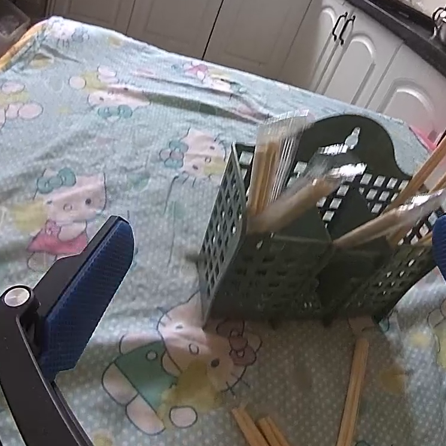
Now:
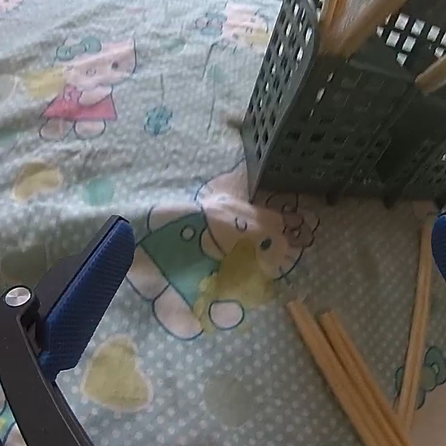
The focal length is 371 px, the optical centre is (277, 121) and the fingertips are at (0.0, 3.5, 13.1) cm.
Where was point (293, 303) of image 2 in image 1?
[236, 410]
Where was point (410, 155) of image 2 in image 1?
[341, 289]
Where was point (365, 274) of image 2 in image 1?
[299, 385]
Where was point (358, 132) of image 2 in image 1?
[289, 279]
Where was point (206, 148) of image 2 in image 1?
[167, 281]
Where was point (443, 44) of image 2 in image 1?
[376, 186]
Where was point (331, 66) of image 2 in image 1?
[259, 239]
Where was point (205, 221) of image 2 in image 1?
[165, 347]
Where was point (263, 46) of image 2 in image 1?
[218, 181]
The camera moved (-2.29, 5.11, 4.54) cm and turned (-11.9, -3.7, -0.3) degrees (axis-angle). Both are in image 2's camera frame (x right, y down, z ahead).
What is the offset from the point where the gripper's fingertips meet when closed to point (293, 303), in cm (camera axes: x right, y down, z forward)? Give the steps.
Same point in image 1: (236, 410)
Lens distortion: too large to triangulate
Depth by eye ≈ 18.1 cm
Right of the camera ≈ 0.9 cm
Down from the camera ≈ 9.8 cm
From the fingertips = (right, down, depth) - fingertips = (0.9, 9.8, 18.1) - (0.0, 3.5, 13.1) = (0.9, 6.3, 5.0) cm
Would closing now pinch that exact spot? no
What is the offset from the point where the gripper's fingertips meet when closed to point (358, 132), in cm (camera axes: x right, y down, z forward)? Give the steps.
Same point in image 1: (289, 279)
Lens distortion: too large to triangulate
Depth by eye ≈ 20.7 cm
Right of the camera = (x - centre x) * depth / focal length = (358 - 277) * 20.7 / 371 = 4.5 cm
Down from the camera = (y - centre y) * depth / focal length = (132 - 121) * 20.7 / 371 = 0.6 cm
From the fingertips = (right, down, depth) - fingertips = (4.5, 0.6, 20.7) - (0.0, 3.5, 13.1) = (4.5, -2.9, 7.6) cm
Would closing now pinch that exact spot? no
